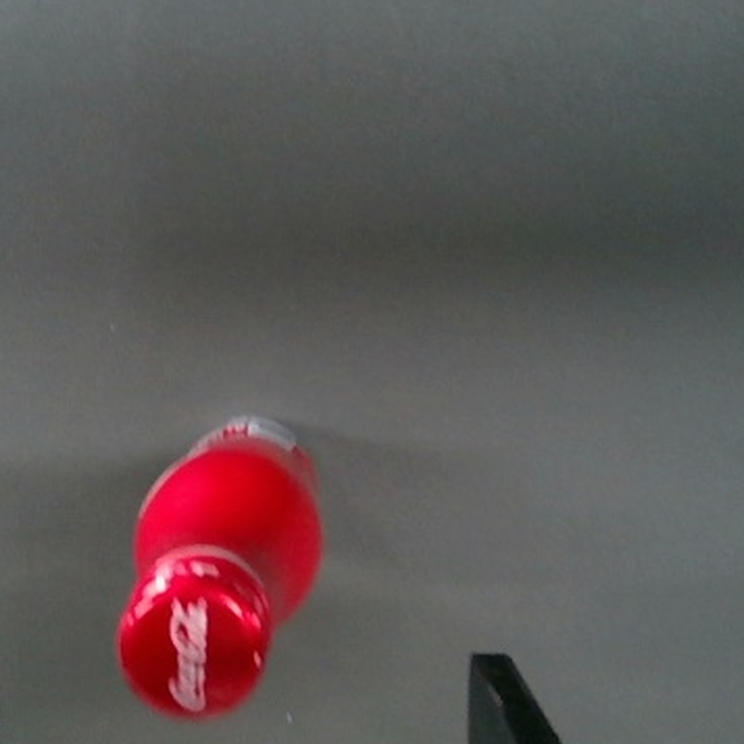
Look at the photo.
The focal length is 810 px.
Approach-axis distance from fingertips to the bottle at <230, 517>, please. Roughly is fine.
4 cm
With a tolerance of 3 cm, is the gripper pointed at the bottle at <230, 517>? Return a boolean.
true
